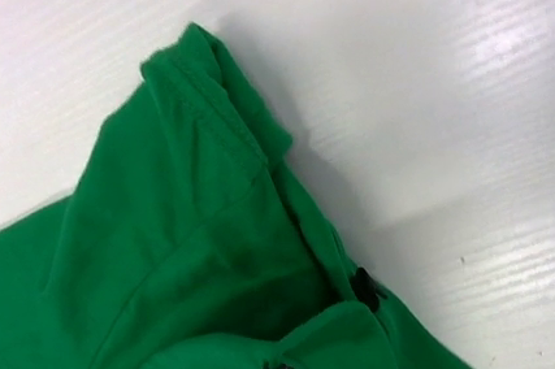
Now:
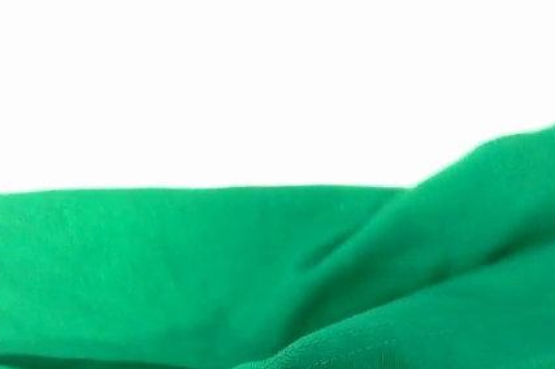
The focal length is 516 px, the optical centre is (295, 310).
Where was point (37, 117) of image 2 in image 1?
out of view
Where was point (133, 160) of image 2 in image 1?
out of view
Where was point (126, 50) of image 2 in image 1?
out of view
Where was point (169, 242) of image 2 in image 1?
out of view
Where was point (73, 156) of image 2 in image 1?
out of view
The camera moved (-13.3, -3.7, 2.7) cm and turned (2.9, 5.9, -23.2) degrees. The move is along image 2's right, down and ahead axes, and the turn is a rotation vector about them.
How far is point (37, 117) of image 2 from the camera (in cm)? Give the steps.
Match in image 1: out of view, so can't triangulate
Estimated depth ≈ 23.7 cm
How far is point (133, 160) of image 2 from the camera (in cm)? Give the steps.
Match in image 1: out of view, so can't triangulate
Estimated depth ≈ 22.9 cm
